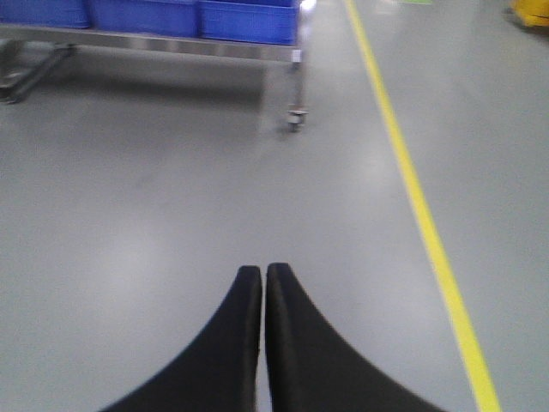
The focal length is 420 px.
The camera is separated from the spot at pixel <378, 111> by 2.32 m.
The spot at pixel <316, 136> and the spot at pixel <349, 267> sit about 0.83 m from each other.
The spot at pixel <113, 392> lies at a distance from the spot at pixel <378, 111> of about 1.85 m.
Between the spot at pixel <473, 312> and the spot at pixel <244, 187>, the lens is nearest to the spot at pixel <473, 312>.
